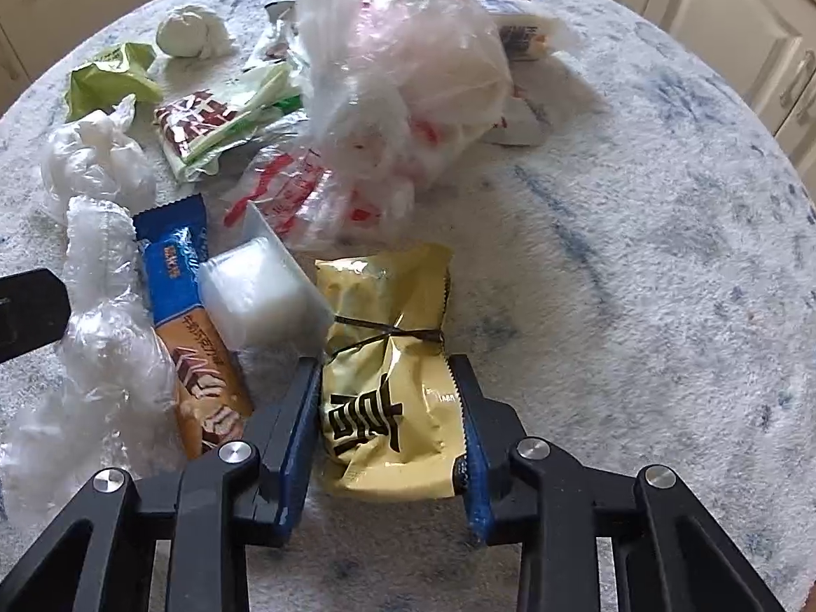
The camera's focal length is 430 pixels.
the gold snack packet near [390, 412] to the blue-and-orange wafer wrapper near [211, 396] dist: 2.0 inches
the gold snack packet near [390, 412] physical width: 1.2 inches
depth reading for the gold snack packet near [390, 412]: 3.7 inches
